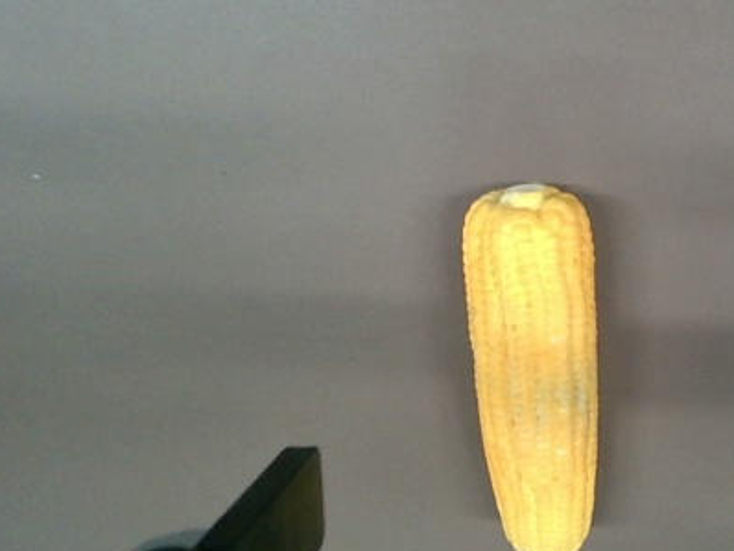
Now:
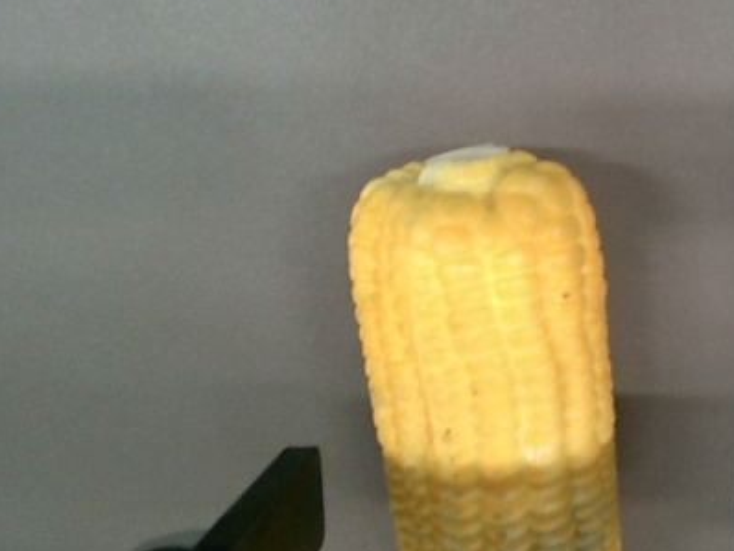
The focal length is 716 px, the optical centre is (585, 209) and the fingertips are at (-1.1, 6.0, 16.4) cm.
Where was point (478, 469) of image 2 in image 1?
[527, 346]
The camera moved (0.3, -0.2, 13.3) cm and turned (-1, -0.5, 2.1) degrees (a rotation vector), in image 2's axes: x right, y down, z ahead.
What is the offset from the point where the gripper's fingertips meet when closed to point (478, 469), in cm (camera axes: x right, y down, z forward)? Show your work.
Match in image 1: (527, 346)
Lens distortion: small
Without the rotation = (527, 346) rotated by (1, 0.5, -2.1) degrees = (538, 335)
Parallax in y = 335 - 469 = -134 px
Pixels from centre = 335 - 209 = 126 px
Depth = (focal length * move down - pixels from centre * move ahead) / parallax = (716 * (-0.2) - 126 * 13.3) / (-134) = (-143.2 - 1675.8) / (-134) = -1819 / (-134) = 13.6 cm
Right of the camera = (x - centre x) * depth / focal length = (478 - 585) * 13.6 / 716 = -2.0 cm
Down from the camera = (y - centre y) * depth / focal length = (469 - 209) * 13.6 / 716 = 4.9 cm
Offset = (right, down, depth) - fingertips = (-2.0, 4.9, 13.6) - (-1.1, 6.0, 16.4) = (-0.9, -1.1, -2.8) cm
Would the fingertips close on that exact spot? maybe
